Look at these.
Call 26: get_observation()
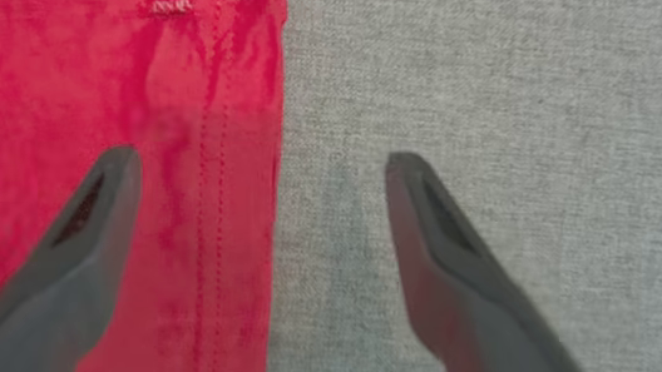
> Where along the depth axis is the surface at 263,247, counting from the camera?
Depth: 15.4 centimetres.
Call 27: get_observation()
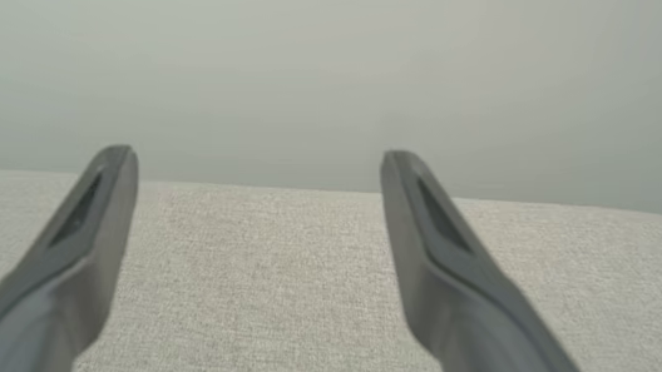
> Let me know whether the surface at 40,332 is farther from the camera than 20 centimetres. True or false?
false
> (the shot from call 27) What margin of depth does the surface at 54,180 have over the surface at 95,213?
About 36.4 centimetres.
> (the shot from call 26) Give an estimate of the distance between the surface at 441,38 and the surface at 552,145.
That's roughly 4.0 centimetres.
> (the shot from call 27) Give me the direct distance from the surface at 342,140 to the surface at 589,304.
Best guess: 32.4 centimetres.
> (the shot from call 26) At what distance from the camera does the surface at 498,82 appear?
The camera is 16.5 centimetres from the surface at 498,82.
